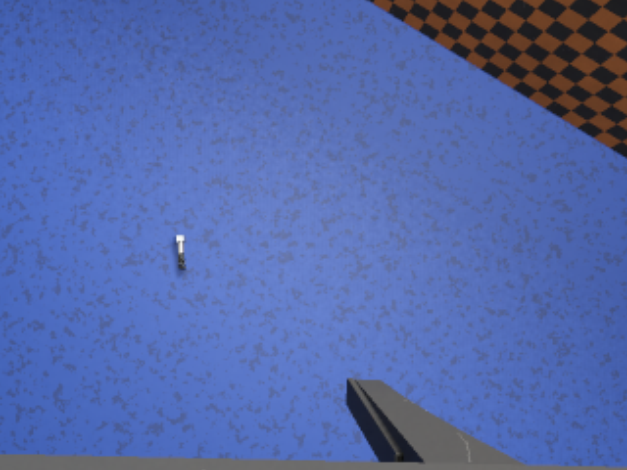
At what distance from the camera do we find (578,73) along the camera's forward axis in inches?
33.99

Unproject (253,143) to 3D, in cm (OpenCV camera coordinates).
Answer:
(-3.6, -5.2, 37.0)

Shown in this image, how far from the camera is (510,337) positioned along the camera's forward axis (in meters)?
0.371

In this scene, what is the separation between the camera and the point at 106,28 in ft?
1.213

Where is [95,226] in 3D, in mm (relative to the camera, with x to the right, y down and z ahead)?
(-123, -5, 344)

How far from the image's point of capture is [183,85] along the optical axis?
14.57 inches

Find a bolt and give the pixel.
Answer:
(181, 251)

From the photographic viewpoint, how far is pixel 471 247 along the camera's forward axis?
0.378 metres

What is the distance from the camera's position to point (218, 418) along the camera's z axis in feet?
1.097

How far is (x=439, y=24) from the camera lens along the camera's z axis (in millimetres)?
914

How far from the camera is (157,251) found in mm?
347
